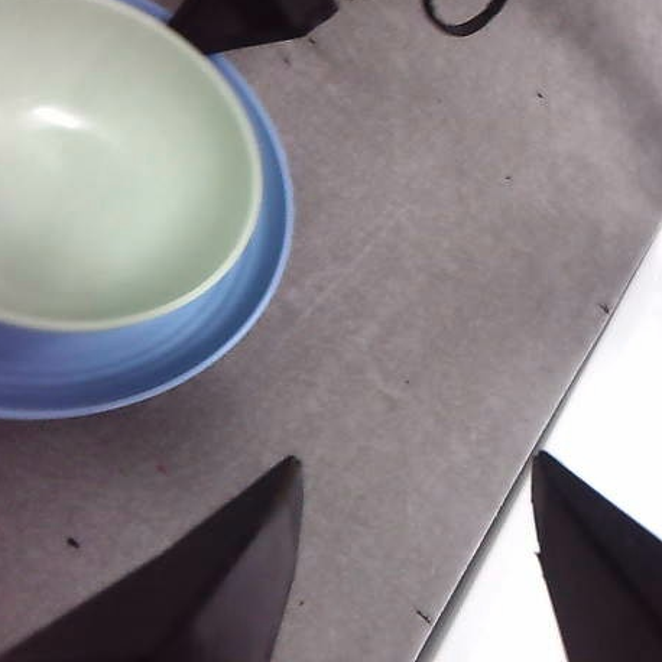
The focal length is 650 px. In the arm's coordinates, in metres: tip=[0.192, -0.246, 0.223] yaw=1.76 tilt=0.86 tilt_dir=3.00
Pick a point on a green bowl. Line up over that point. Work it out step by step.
Green bowl: pixel (106, 195)
Where the gripper would land: (267, 564)
Offset right in the picture ≈ -0.090 m
Offset up in the picture ≈ 0.147 m
Picture right, in the arm's axes = (cos(yaw), sin(yaw)) = (cos(1.76), sin(1.76)) = (-0.188, 0.982)
Picture up, in the arm's axes = (-sin(yaw), cos(yaw)) = (-0.982, -0.188)
Move = offset right × picture right + offset up × picture up = -0.090 × (-0.188, 0.982) + 0.147 × (-0.982, -0.188) = (-0.127, -0.116) m
Target = tip + move = (0.192, -0.246) + (-0.127, -0.116) = (0.065, -0.362) m
Distance to move = √((-0.127)² + (-0.116)²) = 0.172 m
Lined up to begin with (within 0.02 m)? 0.172 ≥ 0.02, so no
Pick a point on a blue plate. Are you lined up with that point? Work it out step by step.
Blue plate: pixel (6, 372)
Where the gripper would land: (267, 564)
Offset right in the picture ≈ -0.110 m
Offset up in the picture ≈ 0.064 m
Picture right, in the arm's axes = (cos(yaw), sin(yaw)) = (cos(1.76), sin(1.76)) = (-0.188, 0.982)
Picture up, in the arm's axes = (-sin(yaw), cos(yaw)) = (-0.982, -0.188)
Move = offset right × picture right + offset up × picture up = -0.110 × (-0.188, 0.982) + 0.064 × (-0.982, -0.188) = (-0.042, -0.120) m
Target = tip + move = (0.192, -0.246) + (-0.042, -0.120) = (0.150, -0.366) m
Distance to move = √((-0.042)² + (-0.120)²) = 0.127 m
Lined up (within 0.02 m)? 0.127 ≥ 0.02, so no
